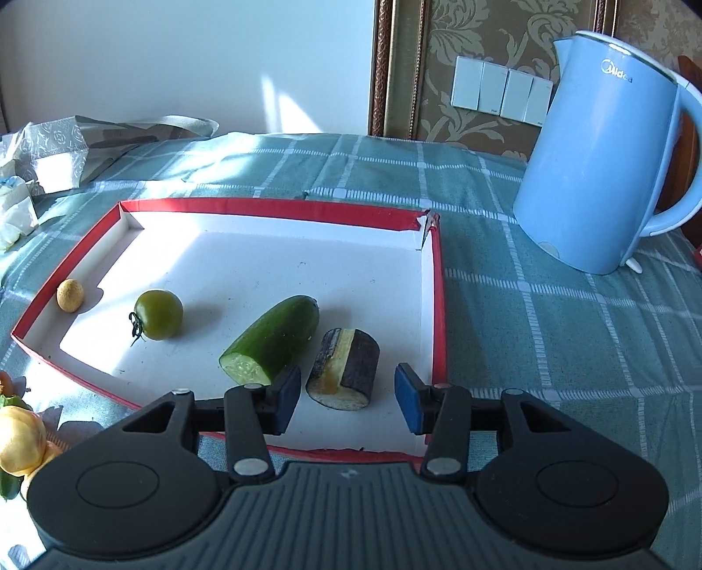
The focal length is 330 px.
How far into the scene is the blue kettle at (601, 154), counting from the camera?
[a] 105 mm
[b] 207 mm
b
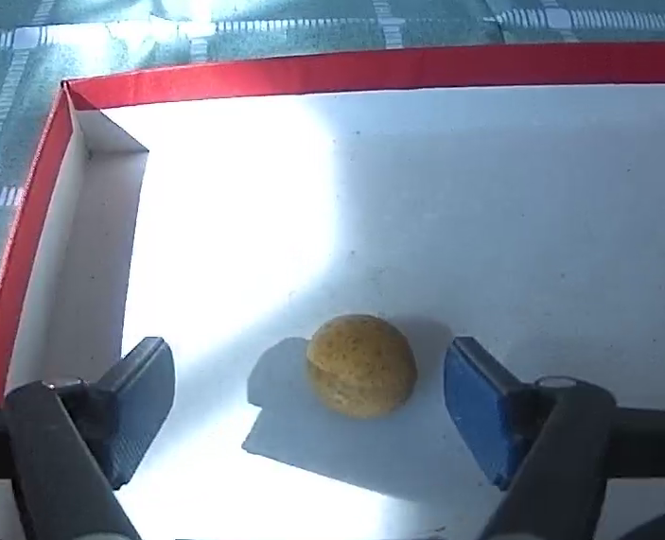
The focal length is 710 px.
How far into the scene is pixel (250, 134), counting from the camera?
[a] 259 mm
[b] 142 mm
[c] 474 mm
a
